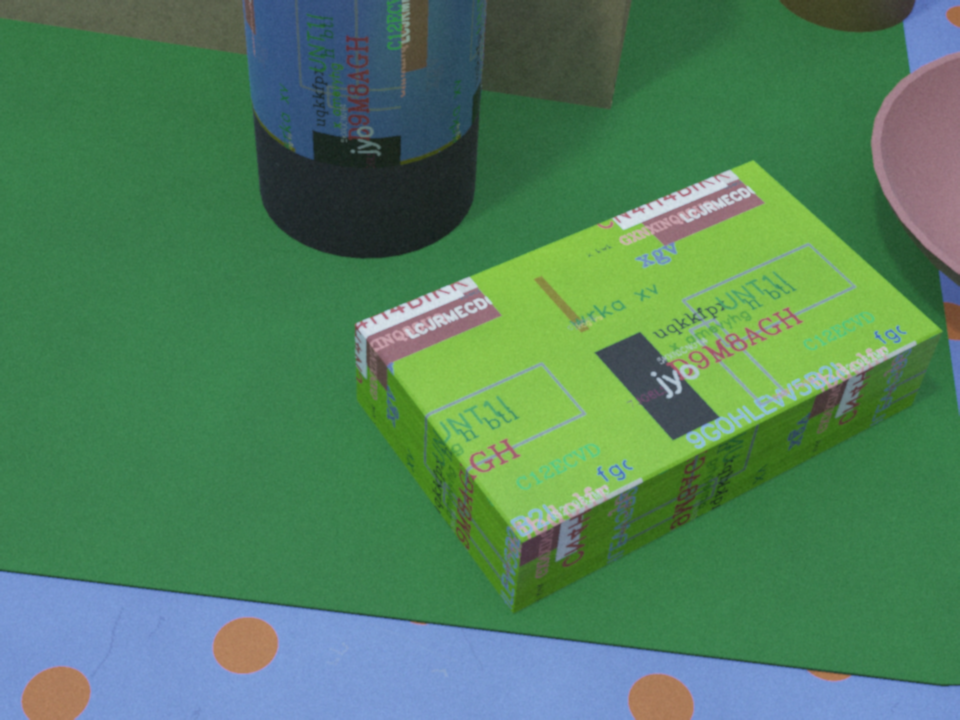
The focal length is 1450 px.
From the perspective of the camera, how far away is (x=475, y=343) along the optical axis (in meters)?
0.417

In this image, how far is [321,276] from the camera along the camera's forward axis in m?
0.482

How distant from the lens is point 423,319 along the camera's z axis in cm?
42.2

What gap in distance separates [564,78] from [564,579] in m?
0.217

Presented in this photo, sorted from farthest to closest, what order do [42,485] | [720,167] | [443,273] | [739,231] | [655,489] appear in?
[720,167], [443,273], [739,231], [42,485], [655,489]

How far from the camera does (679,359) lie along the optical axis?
41.7cm

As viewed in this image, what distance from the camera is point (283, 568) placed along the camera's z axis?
0.405 meters

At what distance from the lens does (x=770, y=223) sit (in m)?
0.457

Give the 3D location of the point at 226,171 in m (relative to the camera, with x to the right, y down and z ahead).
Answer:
(-0.090, -0.067, 0.515)

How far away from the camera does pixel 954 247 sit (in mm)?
500

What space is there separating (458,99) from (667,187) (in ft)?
0.325

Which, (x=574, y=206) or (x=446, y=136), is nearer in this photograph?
(x=446, y=136)

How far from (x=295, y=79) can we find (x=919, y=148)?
0.739 feet

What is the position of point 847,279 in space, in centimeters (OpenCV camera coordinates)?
(11.2, -2.4, 44.2)

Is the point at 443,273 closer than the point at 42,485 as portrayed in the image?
No

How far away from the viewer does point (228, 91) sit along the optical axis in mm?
545

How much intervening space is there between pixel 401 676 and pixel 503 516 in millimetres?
52
